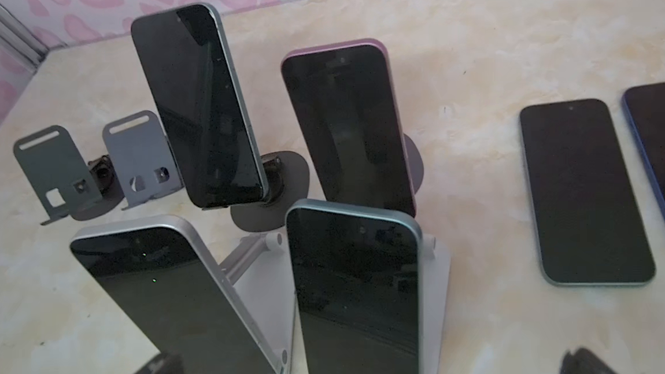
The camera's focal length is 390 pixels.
the back phone at x=591, y=238 longest dimension (centimeters)	14.4
the back phone at x=591, y=238 measured width (centimeters)	7.0
farthest of the back phone at x=591, y=238 and the grey stand at x=136, y=141	grey stand
